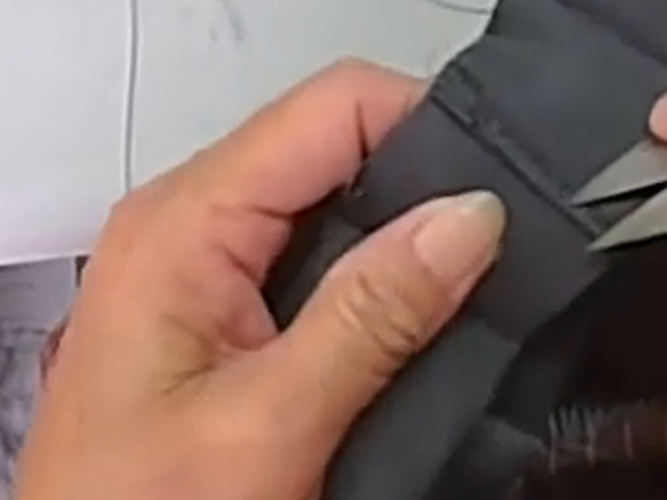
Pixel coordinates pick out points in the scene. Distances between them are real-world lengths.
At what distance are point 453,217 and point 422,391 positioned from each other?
0.033 metres

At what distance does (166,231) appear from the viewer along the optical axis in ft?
0.823

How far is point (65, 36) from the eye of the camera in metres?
0.363

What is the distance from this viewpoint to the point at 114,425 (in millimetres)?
246

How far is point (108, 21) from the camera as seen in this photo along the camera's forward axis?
0.361 m

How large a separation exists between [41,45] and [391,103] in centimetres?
13.7

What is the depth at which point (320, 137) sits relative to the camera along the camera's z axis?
255mm

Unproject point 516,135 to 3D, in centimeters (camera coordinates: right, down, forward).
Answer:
(3.3, -2.0, 25.7)

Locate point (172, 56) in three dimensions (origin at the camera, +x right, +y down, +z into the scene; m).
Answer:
(-0.038, -0.047, 0.360)

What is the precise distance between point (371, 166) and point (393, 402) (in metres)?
0.043

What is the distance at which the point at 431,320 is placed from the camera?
26.1 centimetres

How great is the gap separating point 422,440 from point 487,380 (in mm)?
17

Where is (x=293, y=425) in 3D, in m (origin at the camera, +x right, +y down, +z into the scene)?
(-0.006, 0.029, 0.248)

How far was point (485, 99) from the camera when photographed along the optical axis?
0.841 feet

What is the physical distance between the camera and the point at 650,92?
25.5cm

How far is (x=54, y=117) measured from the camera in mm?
365
